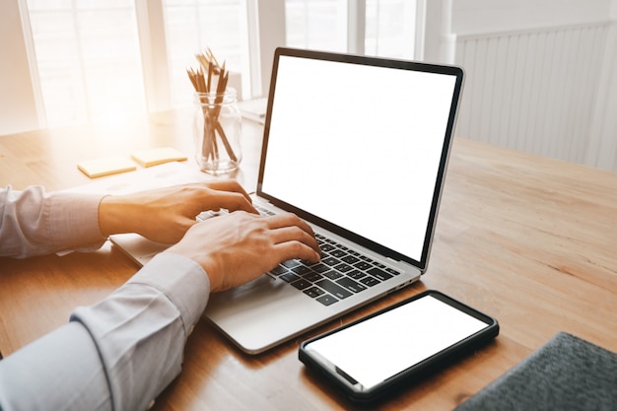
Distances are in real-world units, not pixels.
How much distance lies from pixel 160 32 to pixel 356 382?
1827mm

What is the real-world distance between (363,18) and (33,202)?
2.03 meters

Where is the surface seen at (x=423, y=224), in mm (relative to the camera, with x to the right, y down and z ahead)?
(147, 24, 693)

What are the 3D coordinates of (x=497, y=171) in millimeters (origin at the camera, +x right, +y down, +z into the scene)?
(403, -71, 1156)

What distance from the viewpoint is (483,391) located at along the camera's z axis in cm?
48

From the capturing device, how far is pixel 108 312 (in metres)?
0.56

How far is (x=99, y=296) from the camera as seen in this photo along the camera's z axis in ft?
2.33

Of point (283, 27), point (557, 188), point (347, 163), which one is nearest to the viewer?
point (347, 163)

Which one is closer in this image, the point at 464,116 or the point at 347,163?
the point at 347,163

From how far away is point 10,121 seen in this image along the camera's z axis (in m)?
1.81

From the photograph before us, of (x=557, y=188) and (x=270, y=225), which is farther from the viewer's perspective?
(x=557, y=188)

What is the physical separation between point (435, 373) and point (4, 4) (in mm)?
1763

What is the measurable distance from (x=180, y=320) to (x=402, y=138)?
368 millimetres

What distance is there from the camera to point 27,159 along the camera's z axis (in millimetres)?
1271

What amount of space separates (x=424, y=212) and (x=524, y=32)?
104 inches

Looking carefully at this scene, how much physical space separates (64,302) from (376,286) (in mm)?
402

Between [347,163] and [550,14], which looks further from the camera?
[550,14]

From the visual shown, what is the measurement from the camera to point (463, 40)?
8.95ft

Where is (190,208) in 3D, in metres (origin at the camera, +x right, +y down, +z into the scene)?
(-0.17, 0.00, 0.80)

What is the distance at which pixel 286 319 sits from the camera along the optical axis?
24.4 inches

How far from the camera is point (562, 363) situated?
0.52 meters

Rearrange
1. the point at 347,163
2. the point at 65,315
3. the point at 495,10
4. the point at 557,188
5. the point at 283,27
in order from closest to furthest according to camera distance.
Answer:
the point at 65,315, the point at 347,163, the point at 557,188, the point at 283,27, the point at 495,10

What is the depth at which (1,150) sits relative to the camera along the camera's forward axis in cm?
135
